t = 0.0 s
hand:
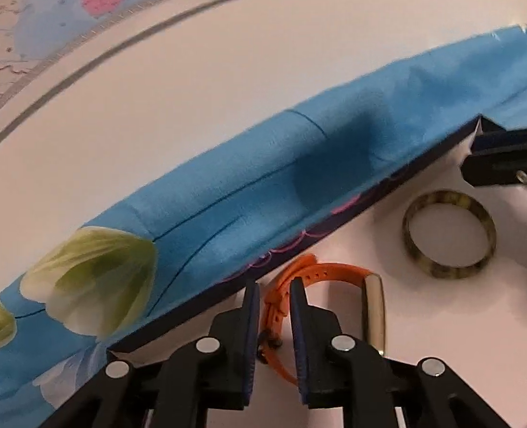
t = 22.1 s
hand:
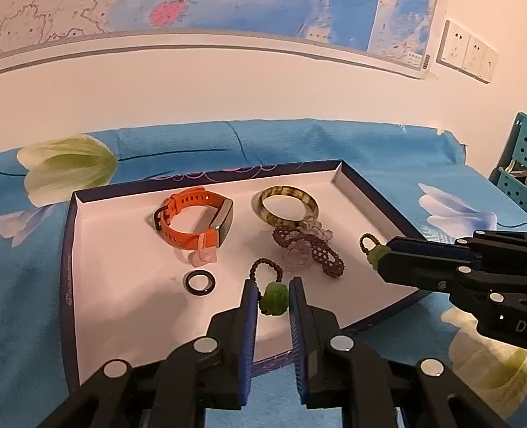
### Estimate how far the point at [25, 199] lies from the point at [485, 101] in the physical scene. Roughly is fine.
92 centimetres

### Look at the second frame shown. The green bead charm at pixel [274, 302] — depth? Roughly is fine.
12 centimetres

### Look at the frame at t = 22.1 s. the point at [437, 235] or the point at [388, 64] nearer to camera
the point at [437, 235]

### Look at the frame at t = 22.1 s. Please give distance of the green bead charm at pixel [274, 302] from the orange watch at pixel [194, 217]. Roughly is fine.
16 centimetres

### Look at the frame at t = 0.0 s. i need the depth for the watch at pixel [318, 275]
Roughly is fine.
16 centimetres

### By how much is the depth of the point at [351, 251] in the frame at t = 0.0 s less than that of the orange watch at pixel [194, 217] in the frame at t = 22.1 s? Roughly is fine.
11 centimetres

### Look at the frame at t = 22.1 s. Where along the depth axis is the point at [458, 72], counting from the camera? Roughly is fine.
45 centimetres

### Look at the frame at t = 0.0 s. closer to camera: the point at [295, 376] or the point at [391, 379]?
the point at [391, 379]

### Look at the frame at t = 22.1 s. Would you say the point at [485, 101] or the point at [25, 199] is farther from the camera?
the point at [485, 101]

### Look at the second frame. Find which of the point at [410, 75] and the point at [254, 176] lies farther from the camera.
the point at [410, 75]

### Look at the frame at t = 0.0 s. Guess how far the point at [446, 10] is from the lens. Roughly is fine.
21 centimetres

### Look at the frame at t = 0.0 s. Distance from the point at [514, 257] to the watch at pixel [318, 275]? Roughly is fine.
12 centimetres

